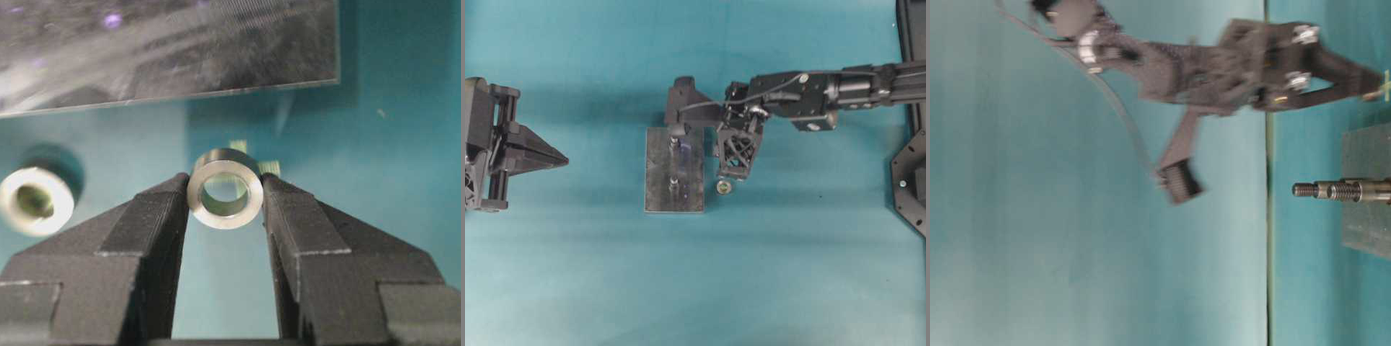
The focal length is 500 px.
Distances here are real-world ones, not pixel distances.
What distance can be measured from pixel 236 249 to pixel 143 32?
0.093 metres

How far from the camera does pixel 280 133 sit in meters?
0.171

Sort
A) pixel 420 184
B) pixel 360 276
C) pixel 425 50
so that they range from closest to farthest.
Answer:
1. pixel 360 276
2. pixel 425 50
3. pixel 420 184

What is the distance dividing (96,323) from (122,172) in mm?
106

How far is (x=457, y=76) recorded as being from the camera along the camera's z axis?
0.525ft

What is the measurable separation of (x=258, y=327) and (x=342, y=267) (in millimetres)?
134

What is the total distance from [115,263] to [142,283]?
0.011 meters

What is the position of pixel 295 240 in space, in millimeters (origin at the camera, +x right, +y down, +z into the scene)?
(13, 13, 100)

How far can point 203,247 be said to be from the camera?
7.58 inches

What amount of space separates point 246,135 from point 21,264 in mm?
100

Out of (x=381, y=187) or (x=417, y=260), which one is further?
(x=381, y=187)

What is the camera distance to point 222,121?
16.9cm

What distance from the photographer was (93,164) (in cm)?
17.8

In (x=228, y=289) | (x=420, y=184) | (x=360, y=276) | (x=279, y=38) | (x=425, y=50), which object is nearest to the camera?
(x=360, y=276)

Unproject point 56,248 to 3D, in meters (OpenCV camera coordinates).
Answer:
(-0.032, 0.014, 0.092)

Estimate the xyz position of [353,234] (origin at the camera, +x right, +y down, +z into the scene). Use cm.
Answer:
(2.4, 1.2, 9.8)

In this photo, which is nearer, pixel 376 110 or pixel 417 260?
pixel 417 260

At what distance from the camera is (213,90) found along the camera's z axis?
13.8 centimetres

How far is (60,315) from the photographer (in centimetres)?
7.7

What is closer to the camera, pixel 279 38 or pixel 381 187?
pixel 279 38

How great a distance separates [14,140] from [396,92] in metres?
0.131

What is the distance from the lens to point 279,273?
12.7 cm

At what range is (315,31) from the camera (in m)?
0.130
